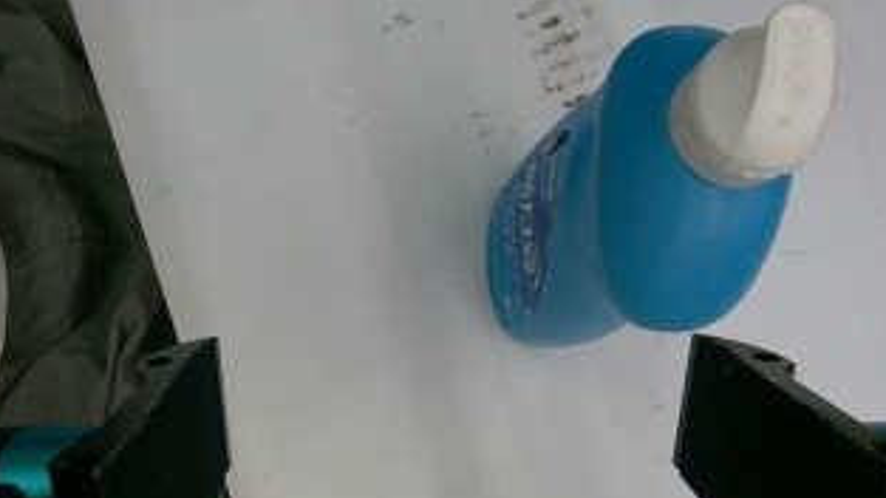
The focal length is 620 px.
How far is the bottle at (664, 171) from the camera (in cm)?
16.9
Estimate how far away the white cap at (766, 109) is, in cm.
13.5
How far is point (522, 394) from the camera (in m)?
0.320
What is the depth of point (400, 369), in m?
0.318
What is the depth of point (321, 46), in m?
0.325
